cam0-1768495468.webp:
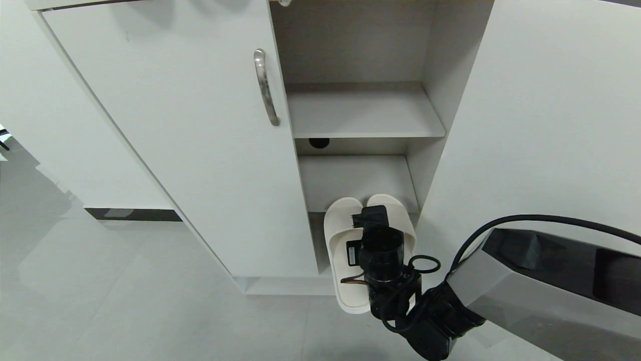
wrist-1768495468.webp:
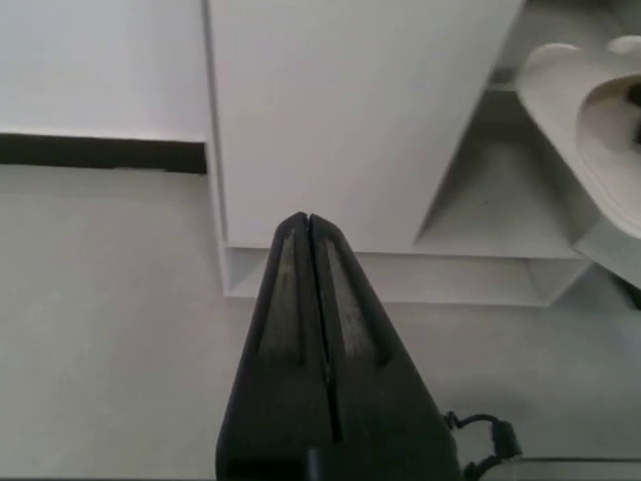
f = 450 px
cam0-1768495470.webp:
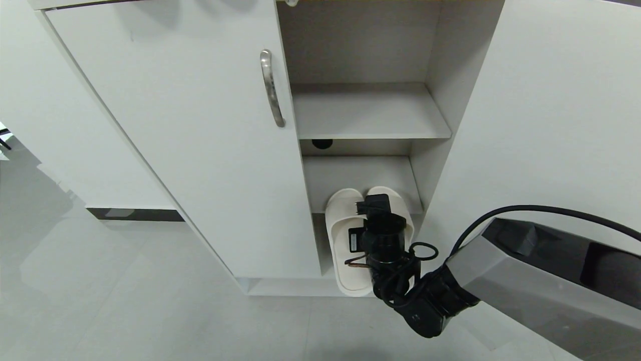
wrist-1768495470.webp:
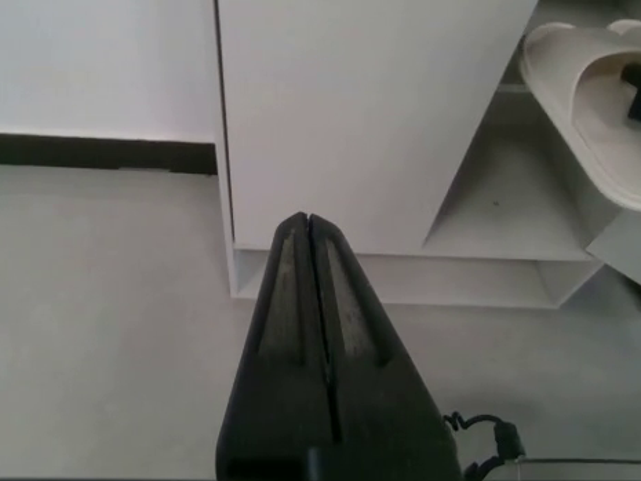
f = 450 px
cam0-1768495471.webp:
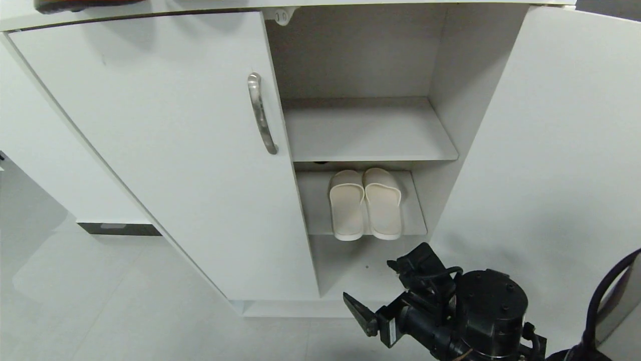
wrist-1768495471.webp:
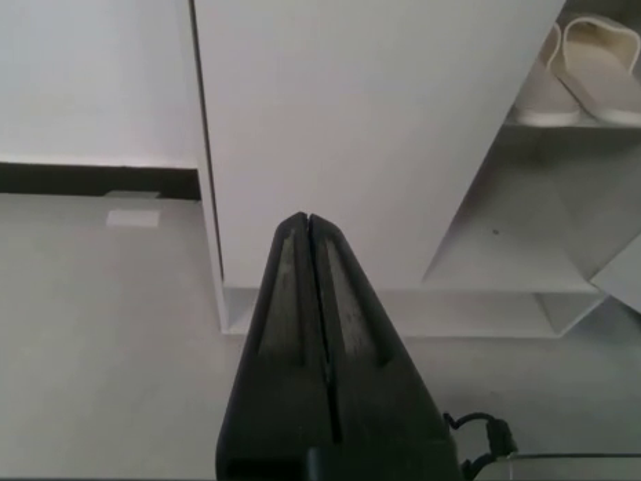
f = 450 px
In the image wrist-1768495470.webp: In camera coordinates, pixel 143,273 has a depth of 60 cm.
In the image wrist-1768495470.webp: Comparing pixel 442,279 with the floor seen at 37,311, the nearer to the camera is the floor seen at 37,311.
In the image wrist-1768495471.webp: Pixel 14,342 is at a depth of 52 cm.
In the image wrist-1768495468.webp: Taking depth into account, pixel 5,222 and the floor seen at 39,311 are 17 cm apart.
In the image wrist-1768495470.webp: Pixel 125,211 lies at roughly 66 cm from the camera.
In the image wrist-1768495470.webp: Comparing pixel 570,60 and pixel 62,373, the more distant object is pixel 62,373.
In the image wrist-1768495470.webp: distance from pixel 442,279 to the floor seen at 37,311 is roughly 55 cm
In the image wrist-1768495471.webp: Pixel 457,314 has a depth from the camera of 63 cm.
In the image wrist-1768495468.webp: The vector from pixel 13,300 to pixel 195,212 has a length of 27 cm.
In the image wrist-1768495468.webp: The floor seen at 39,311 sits 55 cm from the camera.
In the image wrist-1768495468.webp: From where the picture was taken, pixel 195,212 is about 67 cm away.
